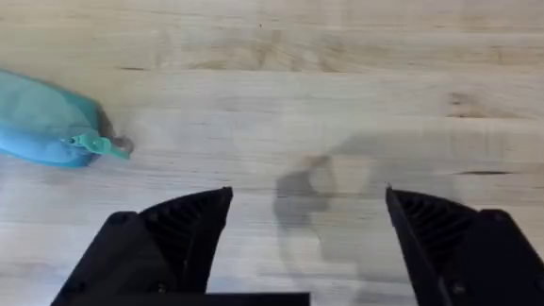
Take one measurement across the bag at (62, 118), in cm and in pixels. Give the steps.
Actual span ≈ 7.8 cm
Edge pixels: (50, 165), (70, 93)
Span in pixels = sqrt((70 - 50)^2 + (165 - 93)^2) = 75 px
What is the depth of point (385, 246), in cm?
37.0
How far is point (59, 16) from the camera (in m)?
0.400
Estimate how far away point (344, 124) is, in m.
0.375
